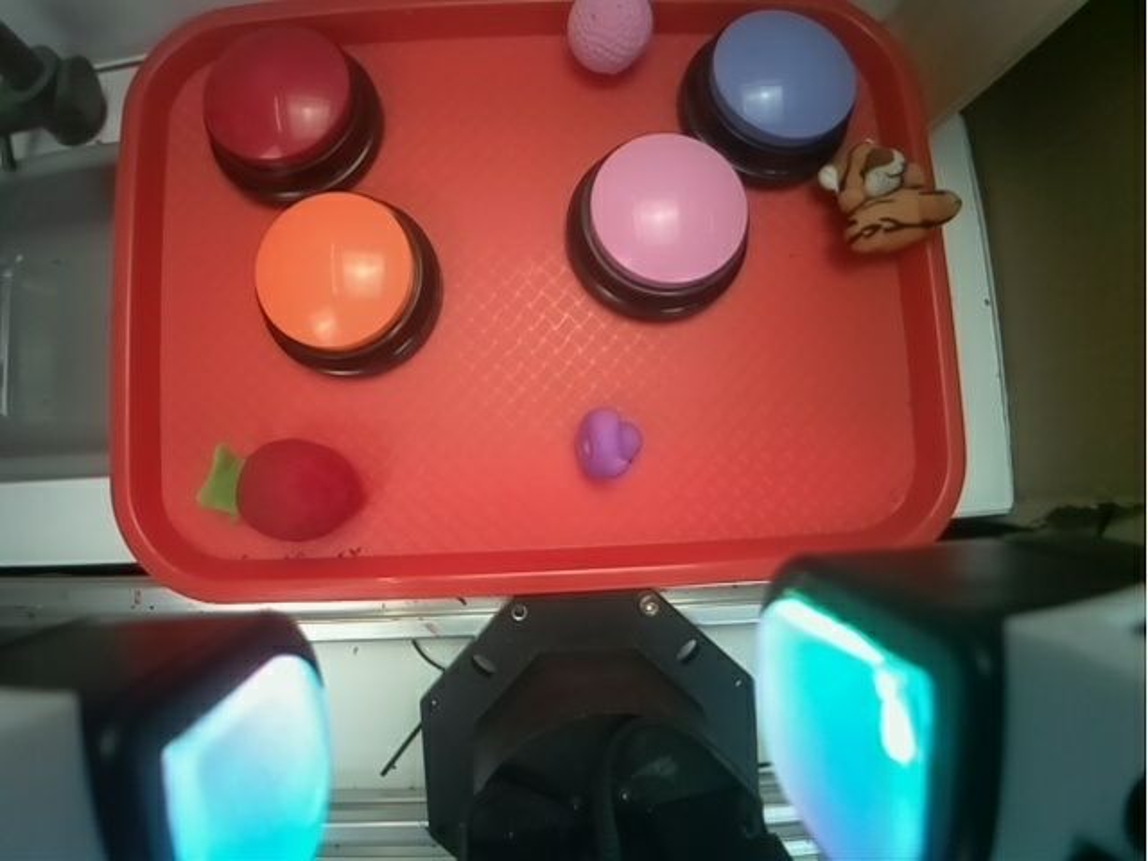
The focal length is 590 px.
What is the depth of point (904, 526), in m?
0.28
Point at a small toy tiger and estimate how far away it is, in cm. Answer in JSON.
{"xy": [887, 200], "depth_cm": 26.4}
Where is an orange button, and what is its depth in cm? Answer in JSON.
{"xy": [336, 269], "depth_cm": 25.0}
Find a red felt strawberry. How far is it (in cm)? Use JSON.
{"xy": [298, 490], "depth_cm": 24.4}
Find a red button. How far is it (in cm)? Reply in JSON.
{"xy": [280, 99], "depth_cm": 25.8}
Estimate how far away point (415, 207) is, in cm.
28.8
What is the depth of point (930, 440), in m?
0.28
